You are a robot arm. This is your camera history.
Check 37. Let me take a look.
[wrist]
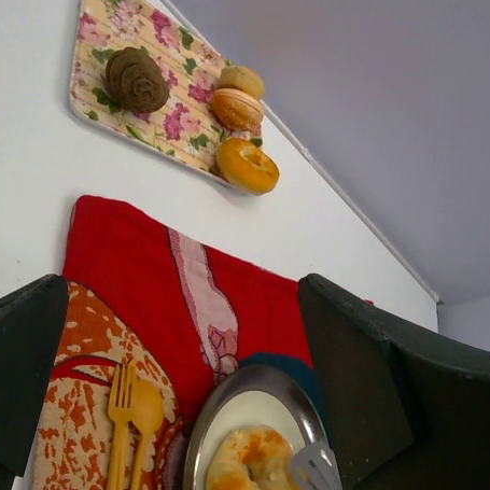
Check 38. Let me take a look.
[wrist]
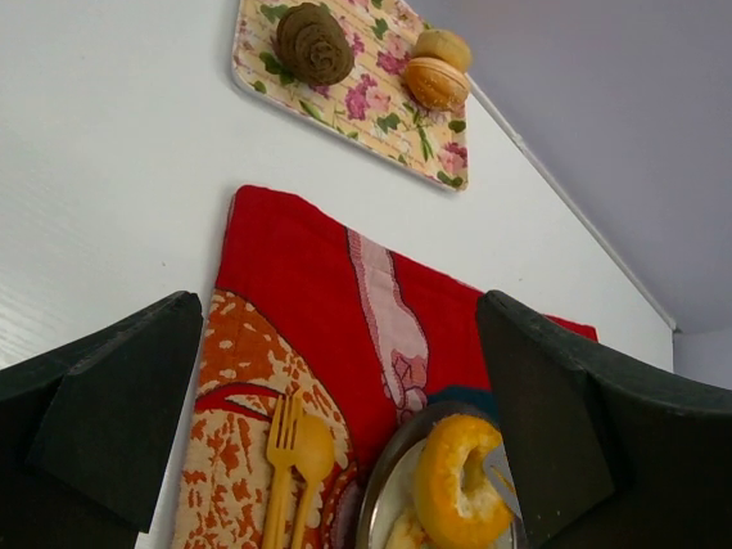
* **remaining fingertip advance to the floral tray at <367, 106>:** 347 mm
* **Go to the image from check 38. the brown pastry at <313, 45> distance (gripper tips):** 314 mm
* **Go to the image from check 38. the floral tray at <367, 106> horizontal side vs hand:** right
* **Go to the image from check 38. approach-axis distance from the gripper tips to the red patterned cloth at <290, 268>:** 148 mm
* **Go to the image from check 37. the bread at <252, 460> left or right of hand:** right
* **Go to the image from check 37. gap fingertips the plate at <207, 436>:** 296 mm
